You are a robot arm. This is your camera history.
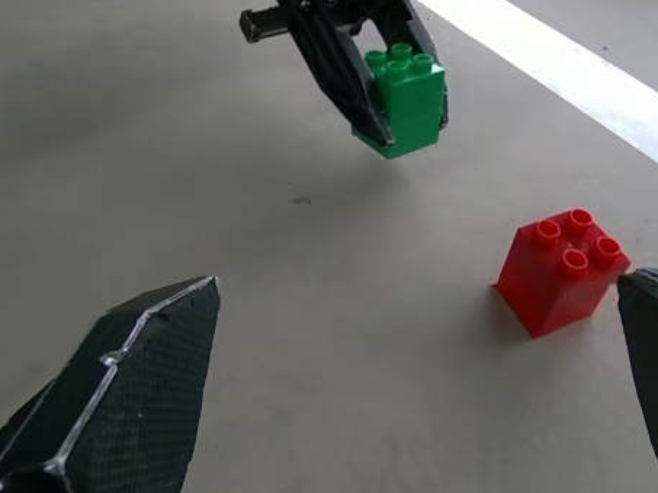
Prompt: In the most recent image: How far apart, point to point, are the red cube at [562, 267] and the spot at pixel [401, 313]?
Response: approx. 6.4cm

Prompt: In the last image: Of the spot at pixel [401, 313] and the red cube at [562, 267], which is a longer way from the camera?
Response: the spot at pixel [401, 313]

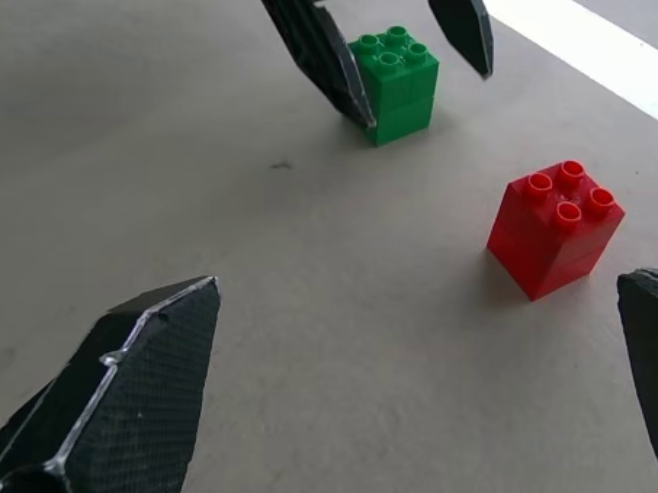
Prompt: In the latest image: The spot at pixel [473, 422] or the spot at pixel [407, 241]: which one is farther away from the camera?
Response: the spot at pixel [407, 241]

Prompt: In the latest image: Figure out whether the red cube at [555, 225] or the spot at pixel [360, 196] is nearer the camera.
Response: the red cube at [555, 225]

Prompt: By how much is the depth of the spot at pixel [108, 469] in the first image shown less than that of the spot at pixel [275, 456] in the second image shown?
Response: 11.2cm

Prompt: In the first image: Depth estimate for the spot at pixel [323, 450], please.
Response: approx. 18.9cm

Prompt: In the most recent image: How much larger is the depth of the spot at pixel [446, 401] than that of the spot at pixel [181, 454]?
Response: approx. 10.0cm

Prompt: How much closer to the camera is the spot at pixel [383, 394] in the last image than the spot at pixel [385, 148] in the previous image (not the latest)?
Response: 7.0cm

